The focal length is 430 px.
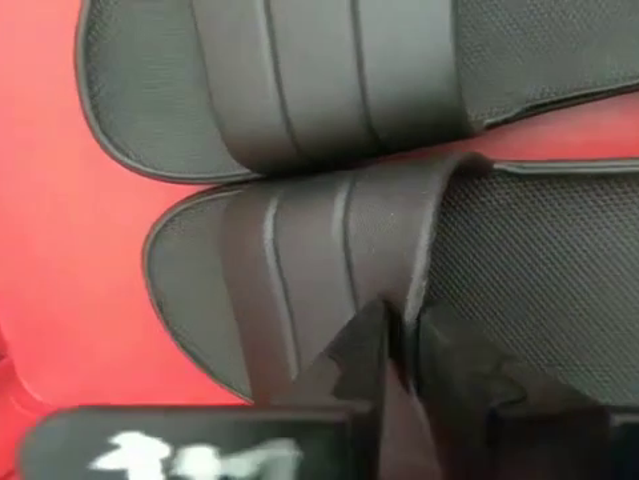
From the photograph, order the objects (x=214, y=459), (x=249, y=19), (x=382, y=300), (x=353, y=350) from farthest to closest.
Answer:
1. (x=249, y=19)
2. (x=382, y=300)
3. (x=353, y=350)
4. (x=214, y=459)

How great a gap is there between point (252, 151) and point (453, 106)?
0.066m

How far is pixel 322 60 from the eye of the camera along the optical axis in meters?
0.125

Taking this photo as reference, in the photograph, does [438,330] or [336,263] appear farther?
[336,263]

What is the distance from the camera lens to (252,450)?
0.036 meters

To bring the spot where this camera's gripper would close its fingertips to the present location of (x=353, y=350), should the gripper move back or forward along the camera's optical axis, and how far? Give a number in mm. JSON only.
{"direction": "back", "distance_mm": 34}

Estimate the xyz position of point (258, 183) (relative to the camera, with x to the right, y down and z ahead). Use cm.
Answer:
(-2.1, -2.0, 15.6)

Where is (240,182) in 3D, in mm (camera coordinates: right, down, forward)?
(-29, -22, 163)

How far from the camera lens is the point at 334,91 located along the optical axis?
126mm

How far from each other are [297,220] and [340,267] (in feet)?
0.066

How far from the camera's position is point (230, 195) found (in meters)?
0.164

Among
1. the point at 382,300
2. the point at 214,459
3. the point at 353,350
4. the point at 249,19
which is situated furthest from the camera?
the point at 249,19

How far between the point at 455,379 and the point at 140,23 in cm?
15.0

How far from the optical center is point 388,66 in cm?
11.8

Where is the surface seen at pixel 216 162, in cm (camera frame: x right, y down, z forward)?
(-3.8, -2.9, 16.2)

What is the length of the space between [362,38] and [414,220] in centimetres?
5.3

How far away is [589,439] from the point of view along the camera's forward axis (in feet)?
0.117

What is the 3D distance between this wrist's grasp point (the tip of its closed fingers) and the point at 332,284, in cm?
2.6

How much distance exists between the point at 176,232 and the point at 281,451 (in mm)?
151

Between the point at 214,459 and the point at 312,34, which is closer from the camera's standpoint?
the point at 214,459

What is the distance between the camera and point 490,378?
62mm

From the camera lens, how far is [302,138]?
13.7 cm

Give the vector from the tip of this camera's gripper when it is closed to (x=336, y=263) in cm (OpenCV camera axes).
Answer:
(-1.5, -1.2, 1.7)

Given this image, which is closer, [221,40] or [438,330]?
[438,330]

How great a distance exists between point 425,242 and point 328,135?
48mm

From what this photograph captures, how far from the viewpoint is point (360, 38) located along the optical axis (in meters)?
0.119
